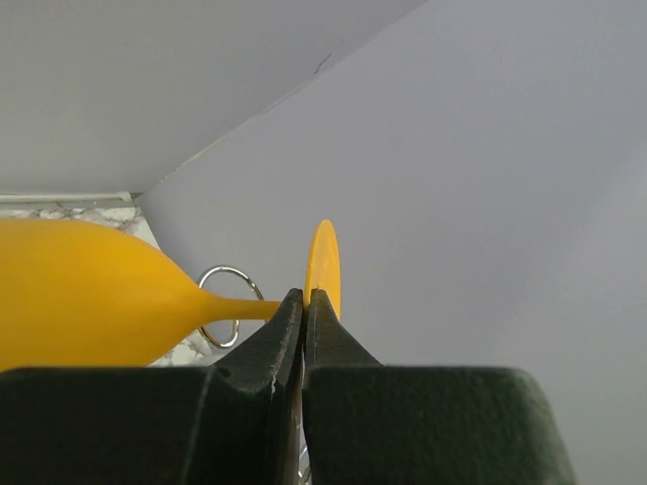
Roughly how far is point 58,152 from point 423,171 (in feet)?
1.61

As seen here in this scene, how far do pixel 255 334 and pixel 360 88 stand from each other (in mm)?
581

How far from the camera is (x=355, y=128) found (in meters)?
0.62

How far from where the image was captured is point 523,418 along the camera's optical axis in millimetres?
31

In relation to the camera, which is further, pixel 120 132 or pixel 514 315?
pixel 514 315

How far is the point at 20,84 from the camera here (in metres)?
0.35

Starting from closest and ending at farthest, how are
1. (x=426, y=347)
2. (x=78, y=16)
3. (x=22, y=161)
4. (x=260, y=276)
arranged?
(x=78, y=16)
(x=22, y=161)
(x=426, y=347)
(x=260, y=276)

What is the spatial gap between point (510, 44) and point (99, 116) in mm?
540

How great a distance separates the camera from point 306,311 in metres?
0.12

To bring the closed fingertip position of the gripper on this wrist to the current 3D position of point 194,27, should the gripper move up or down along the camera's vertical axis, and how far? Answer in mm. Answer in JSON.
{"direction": "up", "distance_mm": 235}

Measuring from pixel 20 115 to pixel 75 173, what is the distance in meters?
0.17

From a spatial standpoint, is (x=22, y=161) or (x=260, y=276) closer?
(x=22, y=161)

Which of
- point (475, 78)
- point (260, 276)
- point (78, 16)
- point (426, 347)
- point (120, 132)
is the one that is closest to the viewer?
point (78, 16)

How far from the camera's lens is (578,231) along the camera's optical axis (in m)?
0.55

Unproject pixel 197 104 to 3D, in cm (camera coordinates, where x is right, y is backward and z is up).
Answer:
(-17.6, -53.6, 19.4)

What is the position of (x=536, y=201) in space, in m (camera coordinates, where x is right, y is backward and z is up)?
(0.298, -0.559, 0.065)

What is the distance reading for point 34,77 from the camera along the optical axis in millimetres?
348

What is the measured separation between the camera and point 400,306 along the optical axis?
63.9 centimetres

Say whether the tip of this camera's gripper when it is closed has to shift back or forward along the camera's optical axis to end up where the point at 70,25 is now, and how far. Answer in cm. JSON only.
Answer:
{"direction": "forward", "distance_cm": 16.4}

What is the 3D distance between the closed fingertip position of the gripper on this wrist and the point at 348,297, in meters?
0.52

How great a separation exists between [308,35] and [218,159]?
0.28 m

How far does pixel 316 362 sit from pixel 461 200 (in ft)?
1.83

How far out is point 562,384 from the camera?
1.908 feet

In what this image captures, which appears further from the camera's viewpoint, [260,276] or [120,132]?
[260,276]

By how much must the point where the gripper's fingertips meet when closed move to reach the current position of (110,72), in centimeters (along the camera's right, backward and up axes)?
(-20.7, -23.9, 19.2)

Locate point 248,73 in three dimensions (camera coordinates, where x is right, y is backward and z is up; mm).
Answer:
(-104, -521, 230)

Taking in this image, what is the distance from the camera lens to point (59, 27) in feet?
1.02
